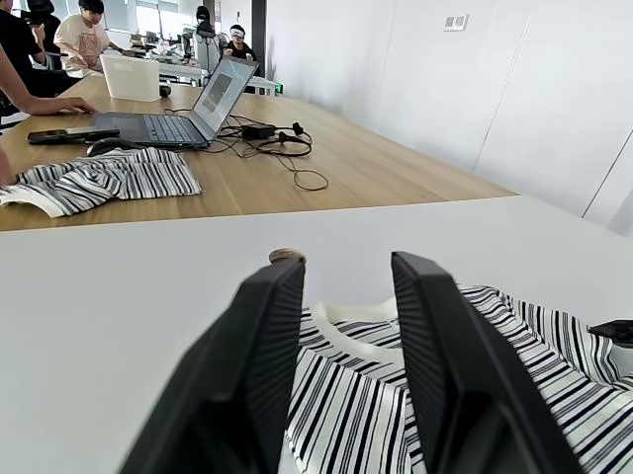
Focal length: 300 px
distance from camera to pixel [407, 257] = 89 mm
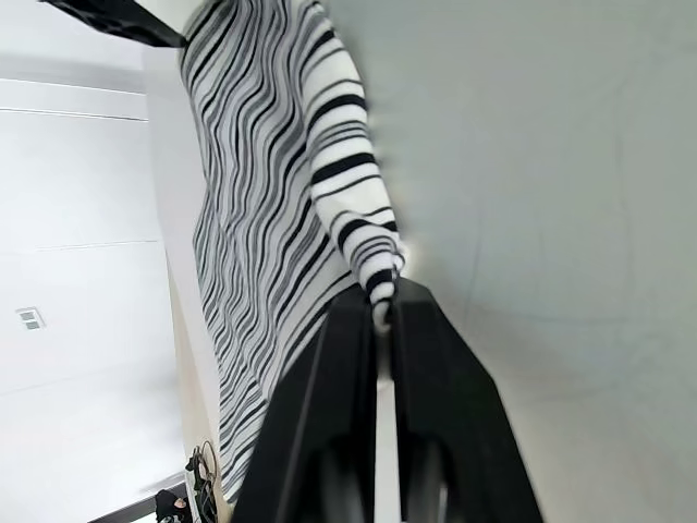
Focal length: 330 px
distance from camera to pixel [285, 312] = 147 mm
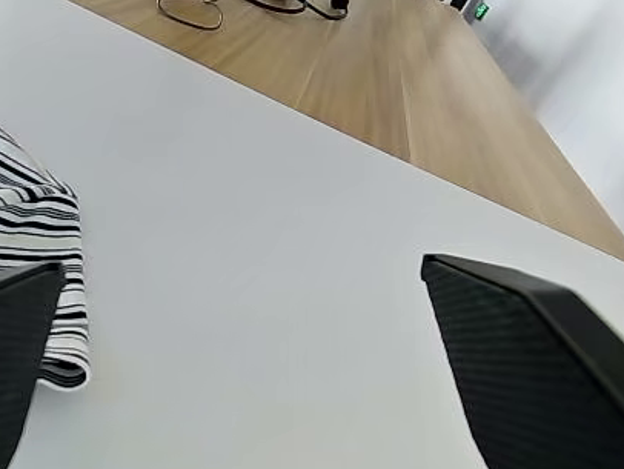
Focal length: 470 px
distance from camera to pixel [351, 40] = 697 mm
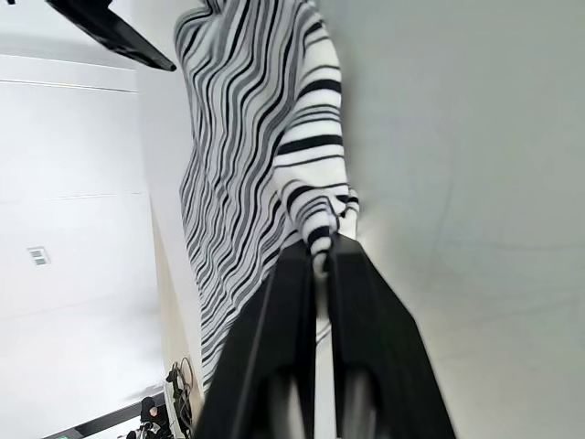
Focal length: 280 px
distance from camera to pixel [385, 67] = 87 mm
